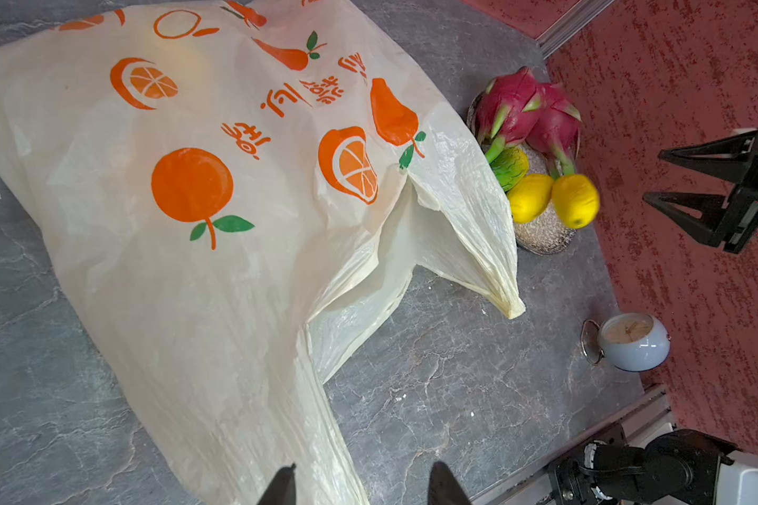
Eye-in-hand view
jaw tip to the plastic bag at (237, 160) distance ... 7 inches.
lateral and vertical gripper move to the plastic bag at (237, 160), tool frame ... Left: 3 inches / up: 2 inches.
